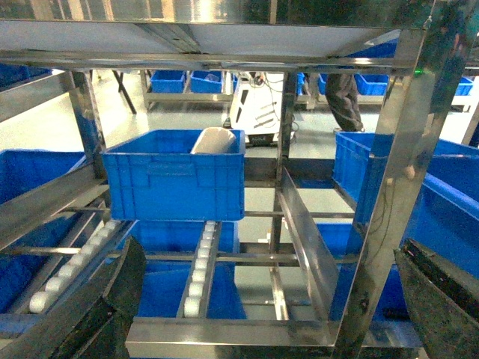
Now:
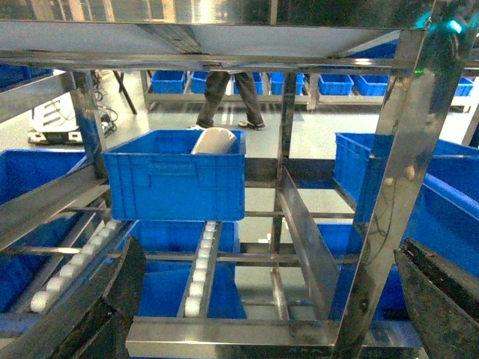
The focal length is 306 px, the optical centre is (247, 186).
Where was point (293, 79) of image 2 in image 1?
[293, 79]
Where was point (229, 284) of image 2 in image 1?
[228, 284]
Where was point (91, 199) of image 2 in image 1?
[91, 199]
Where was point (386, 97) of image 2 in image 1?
[386, 97]
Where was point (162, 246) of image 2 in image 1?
[162, 246]
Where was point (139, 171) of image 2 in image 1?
[138, 171]
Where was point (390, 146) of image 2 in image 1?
[390, 145]
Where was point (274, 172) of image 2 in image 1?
[273, 172]
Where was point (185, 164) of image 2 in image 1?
[184, 164]
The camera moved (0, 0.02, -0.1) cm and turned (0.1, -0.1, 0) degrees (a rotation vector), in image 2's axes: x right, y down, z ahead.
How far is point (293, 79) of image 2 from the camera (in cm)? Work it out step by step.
Same point in image 1: (293, 79)
Lens distortion: small
With the camera's turn undone = (293, 79) rotated by (-0.1, 0.1, 0) degrees = (294, 80)
Parallax in x = 294 - 293 = 1 px, too small to triangulate
Depth ≈ 91.9 cm
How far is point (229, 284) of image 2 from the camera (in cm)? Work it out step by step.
Same point in image 1: (228, 284)
Lens distortion: small
With the camera's turn undone = (228, 284) rotated by (-0.1, 0.1, 0) degrees = (229, 285)
Parallax in y = 285 - 284 = 1 px, too small to triangulate
Depth ≈ 101.7 cm
